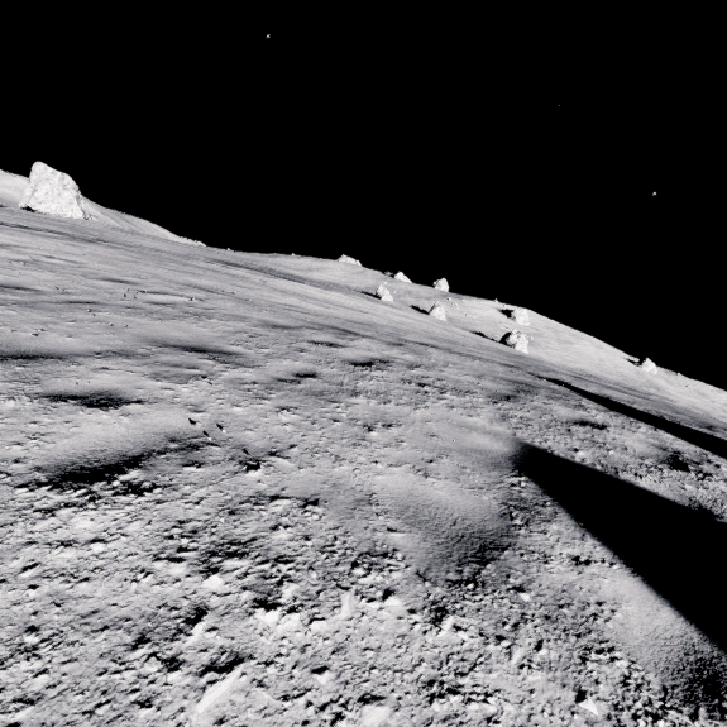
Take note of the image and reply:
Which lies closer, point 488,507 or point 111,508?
point 111,508

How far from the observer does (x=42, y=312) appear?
522 centimetres

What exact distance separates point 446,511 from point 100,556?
196 centimetres

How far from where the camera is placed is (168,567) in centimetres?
183

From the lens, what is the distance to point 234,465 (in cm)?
268

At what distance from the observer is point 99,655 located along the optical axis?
144 centimetres

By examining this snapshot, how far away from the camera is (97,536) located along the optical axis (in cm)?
191

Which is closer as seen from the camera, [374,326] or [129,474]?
[129,474]

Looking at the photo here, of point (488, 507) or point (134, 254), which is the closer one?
point (488, 507)

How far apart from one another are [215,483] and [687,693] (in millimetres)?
2461

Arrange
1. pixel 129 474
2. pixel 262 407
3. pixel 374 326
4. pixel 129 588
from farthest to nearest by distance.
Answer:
pixel 374 326 > pixel 262 407 > pixel 129 474 > pixel 129 588

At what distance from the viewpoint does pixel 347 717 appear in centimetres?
142

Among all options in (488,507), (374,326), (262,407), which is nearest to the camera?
(488,507)

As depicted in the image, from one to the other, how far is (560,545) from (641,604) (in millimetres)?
479

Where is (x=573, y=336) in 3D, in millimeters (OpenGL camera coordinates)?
(39064, 4998, -75842)

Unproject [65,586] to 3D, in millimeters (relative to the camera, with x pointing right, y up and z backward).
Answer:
(-1215, -904, -1654)

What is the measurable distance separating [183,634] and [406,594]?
3.18 feet

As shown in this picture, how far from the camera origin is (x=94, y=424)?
2.79 meters

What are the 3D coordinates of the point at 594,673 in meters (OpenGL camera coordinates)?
(0.98, -1.31, -1.77)

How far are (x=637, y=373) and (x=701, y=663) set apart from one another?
77.4 m

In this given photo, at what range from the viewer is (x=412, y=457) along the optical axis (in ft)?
11.2

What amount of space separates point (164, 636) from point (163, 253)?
728 inches

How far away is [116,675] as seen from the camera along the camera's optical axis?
1395 mm
